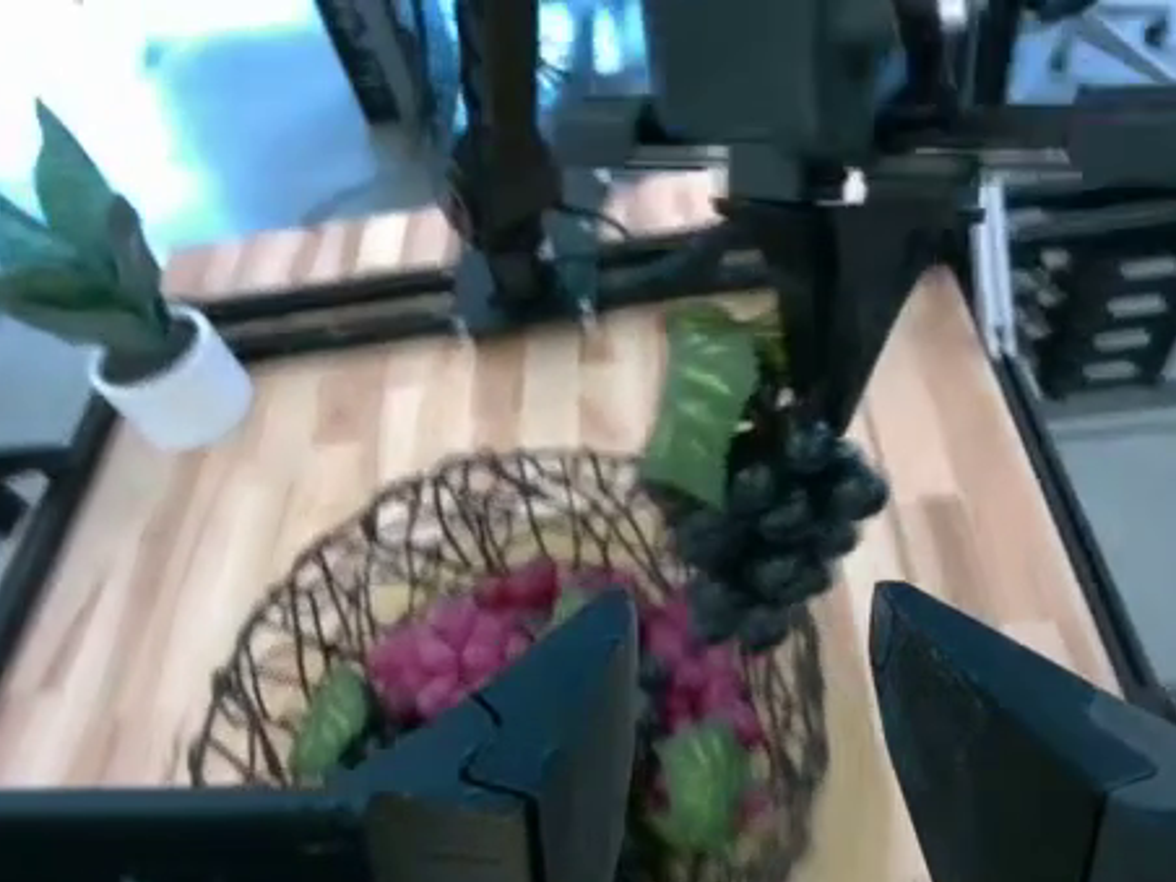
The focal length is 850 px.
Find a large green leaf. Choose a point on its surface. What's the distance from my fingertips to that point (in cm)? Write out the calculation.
Where the fingertips would meet: at (752, 624), depth ≈ 11.0 cm
Large green leaf: at (74, 191), depth ≈ 57.3 cm
Ahead = object depth - fingertip depth = 57.3 - 11.0 = 46.3 cm
Right of the fingertips ≈ -42.3 cm
Down from the fingertips ≈ -21.5 cm
Total distance = sqrt(ahead^2 + right^2 + down^2) = sqrt(46.3^2 + (-42.3)^2 + (-21.5)^2) = 66.3 cm
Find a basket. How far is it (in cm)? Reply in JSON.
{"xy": [506, 508], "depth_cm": 52.1}
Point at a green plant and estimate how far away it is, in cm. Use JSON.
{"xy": [74, 282], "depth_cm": 55.5}
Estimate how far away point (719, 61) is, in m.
0.19
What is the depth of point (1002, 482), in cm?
57.5
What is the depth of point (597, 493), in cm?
51.9
